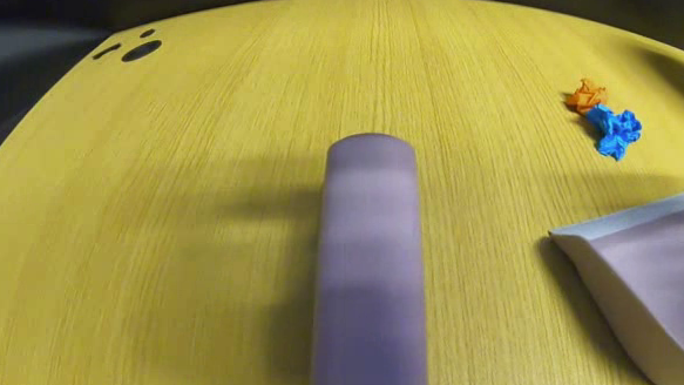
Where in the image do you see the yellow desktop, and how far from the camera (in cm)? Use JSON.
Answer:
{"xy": [141, 241], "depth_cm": 19.4}

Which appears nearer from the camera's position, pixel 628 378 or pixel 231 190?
pixel 628 378

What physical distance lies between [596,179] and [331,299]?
0.656 ft

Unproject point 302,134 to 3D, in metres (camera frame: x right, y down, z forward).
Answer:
(-0.026, -0.043, 0.241)

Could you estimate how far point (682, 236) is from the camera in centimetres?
16.1

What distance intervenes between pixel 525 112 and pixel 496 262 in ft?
0.481

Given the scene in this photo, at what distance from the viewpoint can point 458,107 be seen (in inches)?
9.97

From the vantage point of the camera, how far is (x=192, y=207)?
208 millimetres

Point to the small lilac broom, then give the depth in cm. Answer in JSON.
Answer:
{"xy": [368, 298], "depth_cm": 11.1}

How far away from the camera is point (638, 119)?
250 mm

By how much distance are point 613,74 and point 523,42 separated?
101mm

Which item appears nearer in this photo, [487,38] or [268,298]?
[268,298]

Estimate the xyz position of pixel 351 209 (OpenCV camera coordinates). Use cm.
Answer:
(0.3, 0.7, 13.0)

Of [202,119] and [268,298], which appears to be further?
[202,119]

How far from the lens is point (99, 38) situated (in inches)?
18.62

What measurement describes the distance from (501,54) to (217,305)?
329 millimetres

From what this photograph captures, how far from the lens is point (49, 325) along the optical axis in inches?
6.32

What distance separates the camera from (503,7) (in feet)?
1.343

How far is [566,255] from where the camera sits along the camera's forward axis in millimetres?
171
